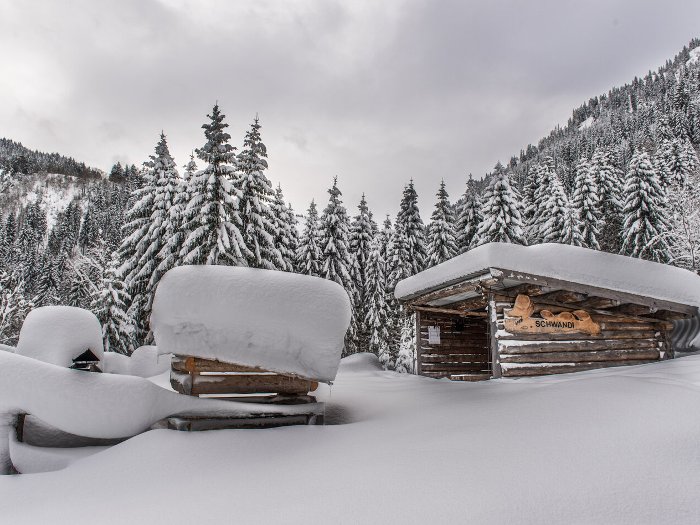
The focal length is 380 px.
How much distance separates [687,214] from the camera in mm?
28149

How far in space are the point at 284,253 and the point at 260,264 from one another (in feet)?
18.9

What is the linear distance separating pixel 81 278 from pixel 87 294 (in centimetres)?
331

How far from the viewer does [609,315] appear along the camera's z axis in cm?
857

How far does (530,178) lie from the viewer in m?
41.0

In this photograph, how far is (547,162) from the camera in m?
31.5

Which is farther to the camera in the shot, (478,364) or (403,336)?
(403,336)

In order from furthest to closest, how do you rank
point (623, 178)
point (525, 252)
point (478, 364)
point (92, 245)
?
point (92, 245), point (623, 178), point (478, 364), point (525, 252)

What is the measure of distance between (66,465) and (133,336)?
67.6 feet

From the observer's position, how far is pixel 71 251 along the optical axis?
252 ft

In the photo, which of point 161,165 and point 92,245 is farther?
point 92,245

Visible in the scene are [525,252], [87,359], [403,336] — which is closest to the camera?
[87,359]

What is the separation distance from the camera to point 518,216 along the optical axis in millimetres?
23680

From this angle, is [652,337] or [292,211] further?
[292,211]

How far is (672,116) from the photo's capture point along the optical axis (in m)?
69.7

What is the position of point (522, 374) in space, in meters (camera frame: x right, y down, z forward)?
(3.52, 2.28, 7.80)

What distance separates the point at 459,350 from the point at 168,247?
14931 millimetres

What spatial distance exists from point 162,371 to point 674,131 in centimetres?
8555

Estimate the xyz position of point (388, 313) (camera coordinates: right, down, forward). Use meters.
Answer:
(2.84, 3.81, 28.20)

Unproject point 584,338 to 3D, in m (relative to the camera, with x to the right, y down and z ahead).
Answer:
(5.14, 1.67, 8.40)

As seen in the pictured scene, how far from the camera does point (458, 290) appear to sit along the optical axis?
8196mm

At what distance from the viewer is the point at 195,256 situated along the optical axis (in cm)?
1708

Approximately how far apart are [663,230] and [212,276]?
34695 mm
